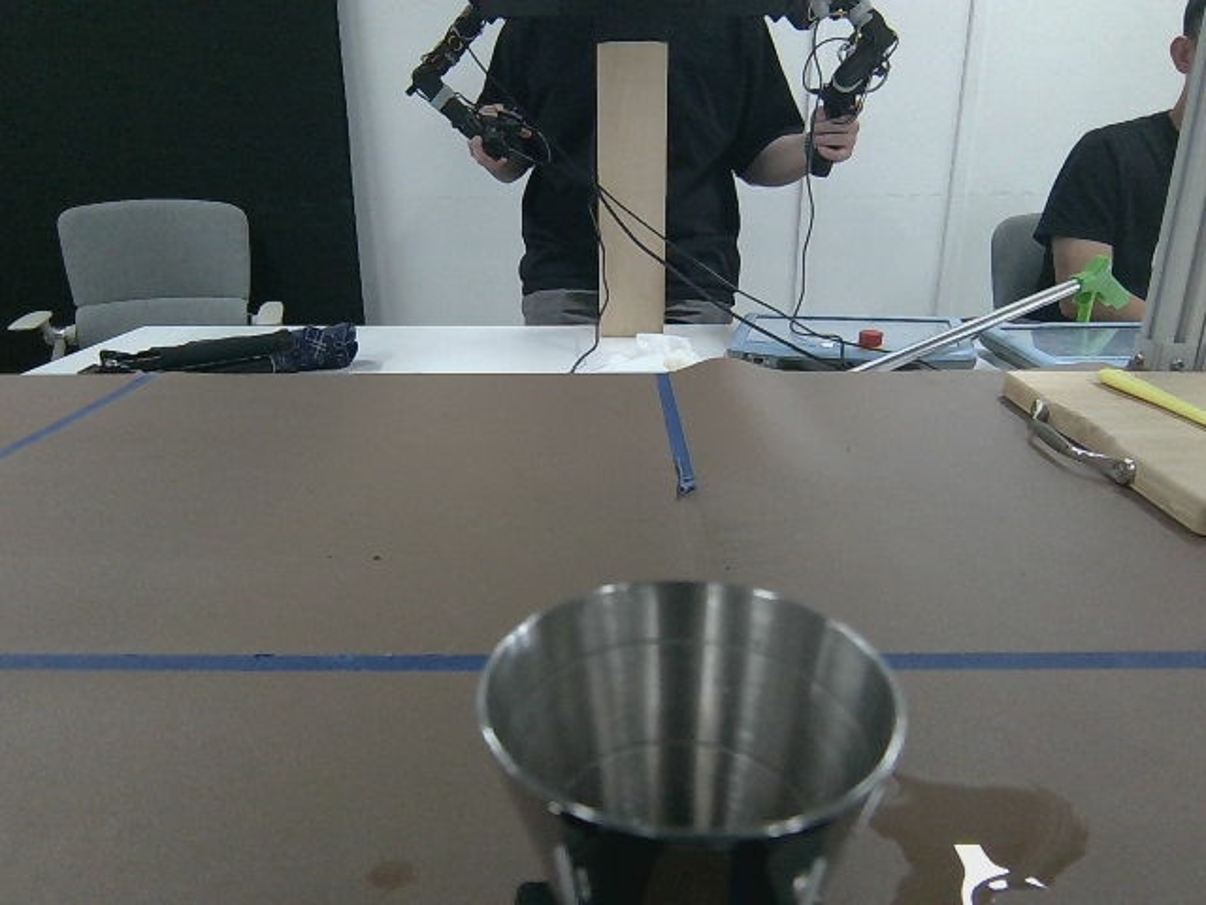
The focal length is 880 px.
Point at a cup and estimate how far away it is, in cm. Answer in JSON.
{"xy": [692, 736], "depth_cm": 12.8}
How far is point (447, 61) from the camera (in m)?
1.318
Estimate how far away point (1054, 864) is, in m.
0.225
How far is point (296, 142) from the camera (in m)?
2.238
